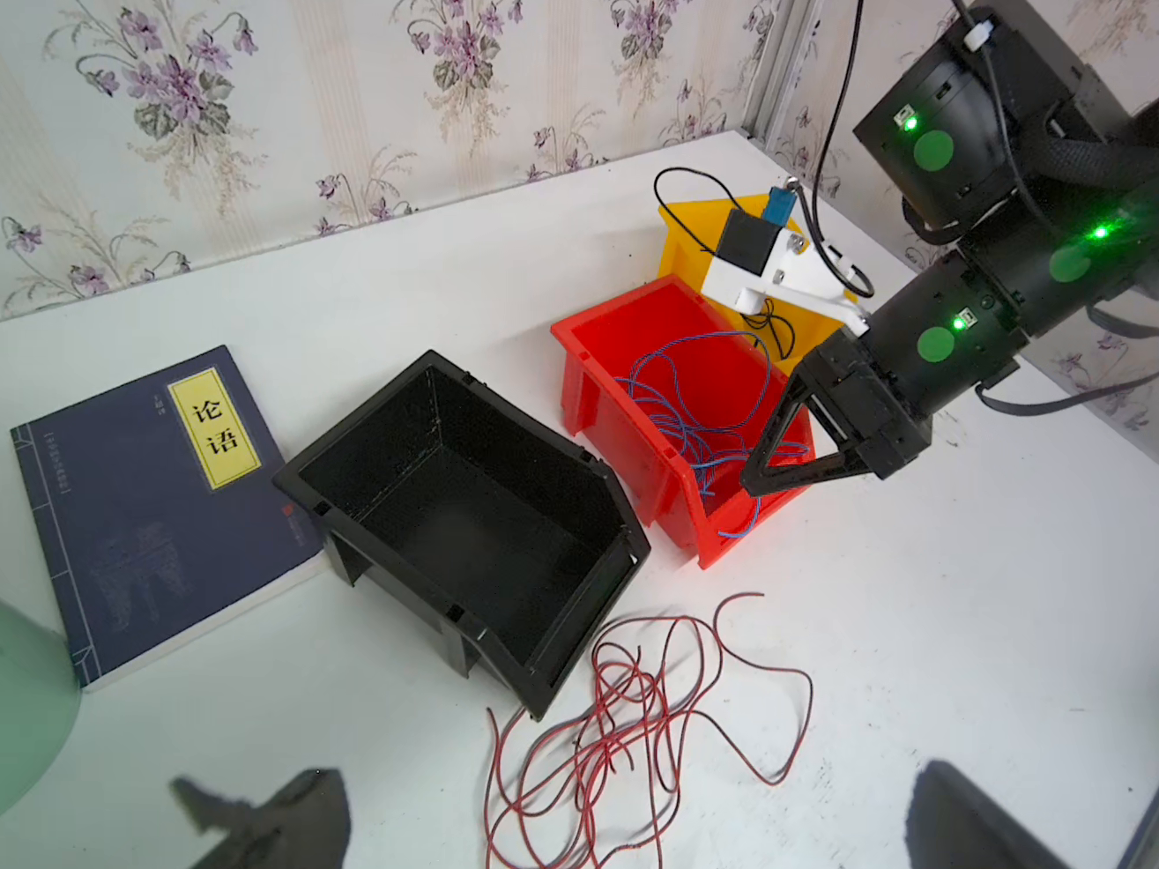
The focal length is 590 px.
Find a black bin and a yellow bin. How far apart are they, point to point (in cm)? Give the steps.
Black bin: at (478, 513), depth ≈ 40.3 cm
Yellow bin: at (707, 215), depth ≈ 52.8 cm
Gap in the image plane ≈ 29.3 cm
Depth gap = 52.8 - 40.3 = 12.5 cm
Total distance = √(gap in the image plane² + depth gap²) = √(29.3² + 12.5²) = 31.9 cm
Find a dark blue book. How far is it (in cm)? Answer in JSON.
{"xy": [173, 535], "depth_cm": 35.4}
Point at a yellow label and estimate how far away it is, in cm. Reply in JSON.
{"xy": [225, 450], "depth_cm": 38.8}
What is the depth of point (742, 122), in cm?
84.0
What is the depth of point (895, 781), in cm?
35.7
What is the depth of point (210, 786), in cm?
29.7
